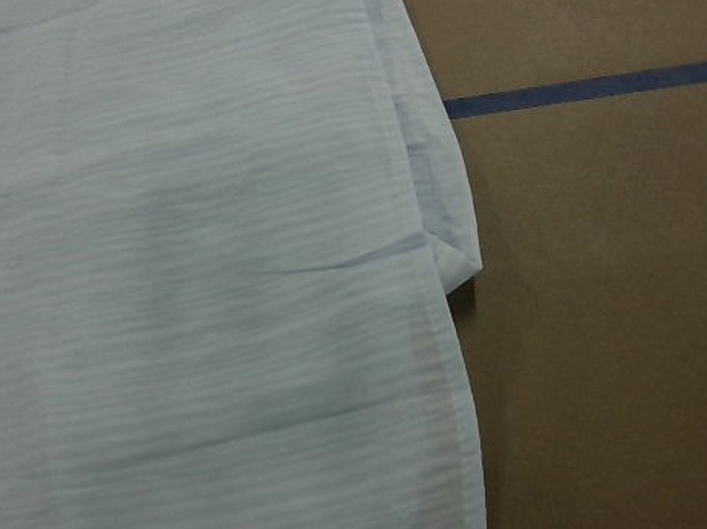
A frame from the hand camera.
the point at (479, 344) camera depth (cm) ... 26
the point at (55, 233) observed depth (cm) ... 31
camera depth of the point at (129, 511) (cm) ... 26
